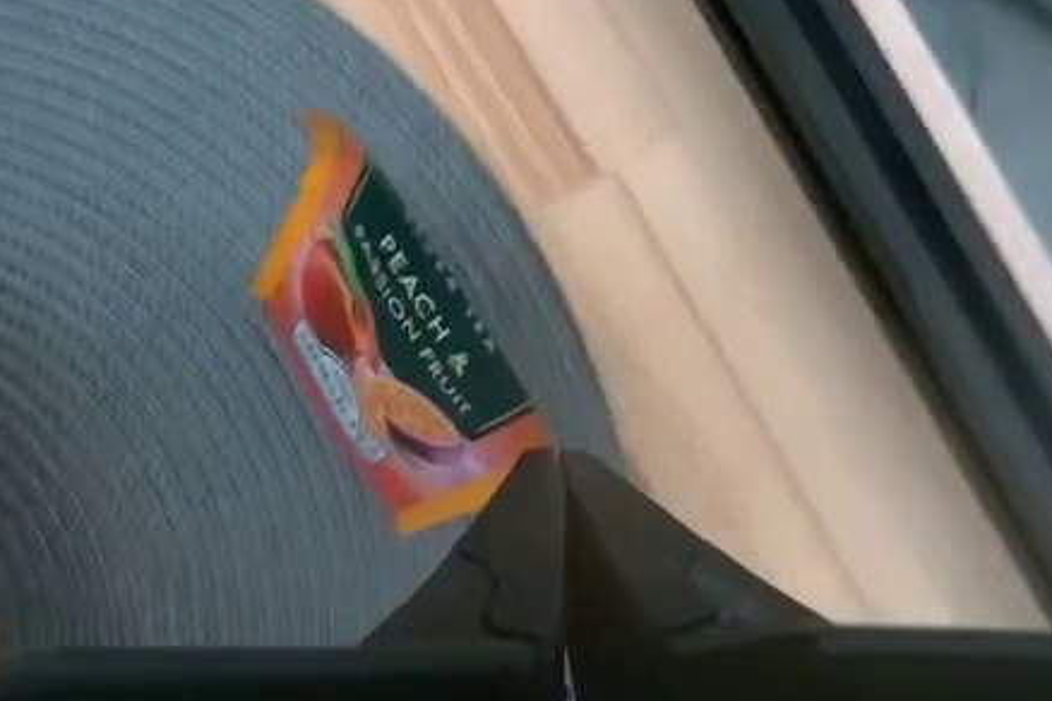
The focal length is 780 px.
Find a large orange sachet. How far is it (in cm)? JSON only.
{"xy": [419, 394], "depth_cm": 16.9}
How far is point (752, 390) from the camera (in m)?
0.172
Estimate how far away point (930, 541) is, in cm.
17.0
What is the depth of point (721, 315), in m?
0.173
